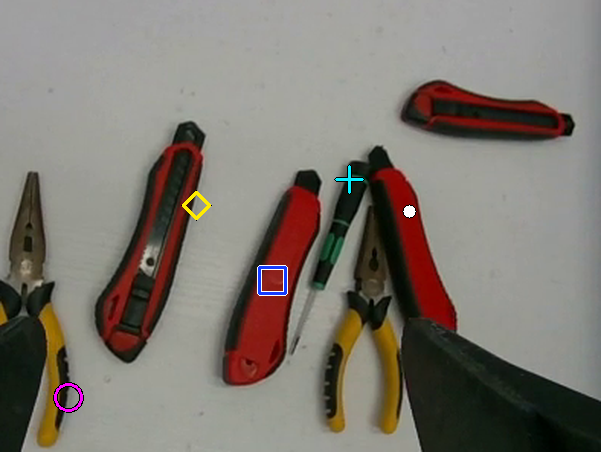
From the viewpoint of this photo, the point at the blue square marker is 0.387 metres away.
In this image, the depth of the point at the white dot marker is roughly 0.437 metres.
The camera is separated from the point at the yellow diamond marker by 0.395 metres.
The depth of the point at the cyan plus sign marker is 0.431 metres.
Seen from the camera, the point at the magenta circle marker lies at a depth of 0.342 metres.
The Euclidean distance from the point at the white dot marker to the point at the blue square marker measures 0.117 metres.
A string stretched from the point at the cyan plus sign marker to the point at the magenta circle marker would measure 0.238 metres.
